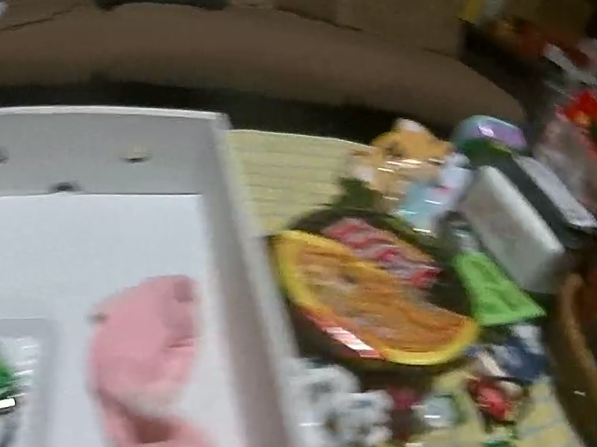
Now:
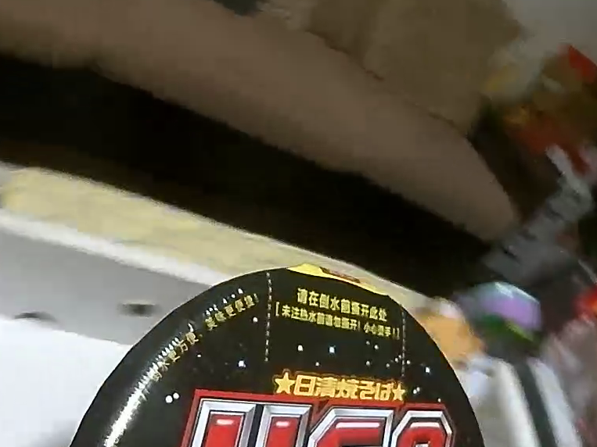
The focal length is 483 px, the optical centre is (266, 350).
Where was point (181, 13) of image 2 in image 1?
[160, 21]
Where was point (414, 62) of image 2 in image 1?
[384, 7]
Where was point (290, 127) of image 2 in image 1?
[281, 81]
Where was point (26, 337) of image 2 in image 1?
[57, 200]
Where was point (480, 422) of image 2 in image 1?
[489, 225]
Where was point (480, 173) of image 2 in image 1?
[477, 83]
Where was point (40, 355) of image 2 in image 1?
[72, 209]
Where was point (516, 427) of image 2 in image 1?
[518, 212]
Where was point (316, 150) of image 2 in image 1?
[311, 94]
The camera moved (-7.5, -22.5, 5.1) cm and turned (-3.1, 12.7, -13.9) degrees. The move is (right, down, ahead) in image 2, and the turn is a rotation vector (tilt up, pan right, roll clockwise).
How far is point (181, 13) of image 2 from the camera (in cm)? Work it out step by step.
Match in image 1: (160, 21)
Lens distortion: too large to triangulate
Estimated depth ≈ 81.2 cm
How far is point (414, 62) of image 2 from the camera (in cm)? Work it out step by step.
Match in image 1: (384, 7)
Lens distortion: too large to triangulate
Estimated depth ≈ 125.6 cm
